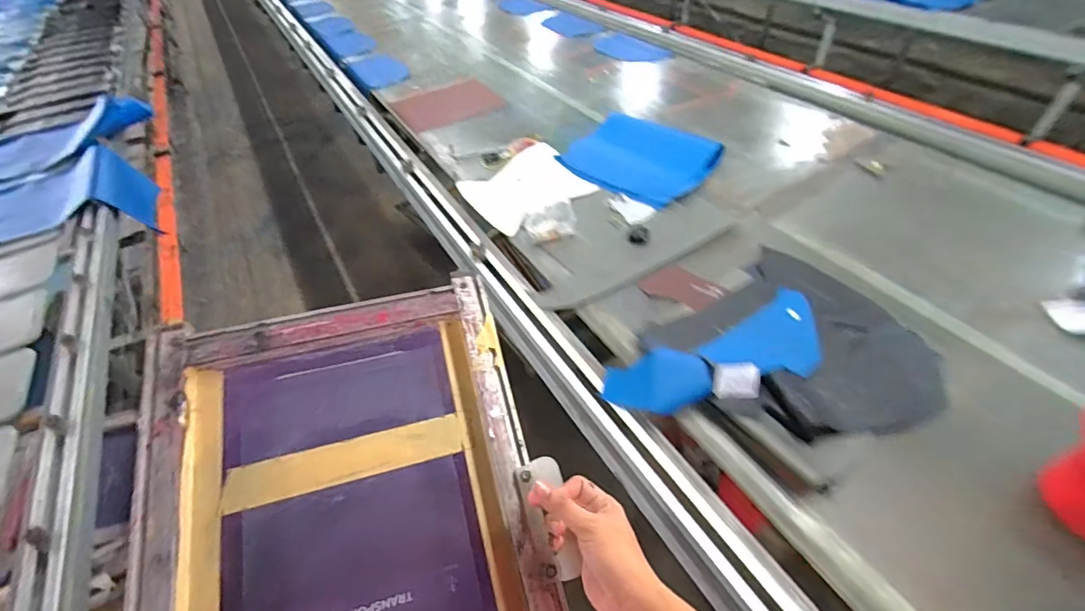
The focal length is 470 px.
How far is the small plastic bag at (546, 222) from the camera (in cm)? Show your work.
Edge pixels: (524, 230), (575, 214)
Physical size ≈ 13.3 cm
Size in the image = √((575 - 524)² + (230 - 214)²) = 53 px
Distance from the camera = focal length · physical size / size in the image = 470 · 13.3 / 53 = 117.9 cm
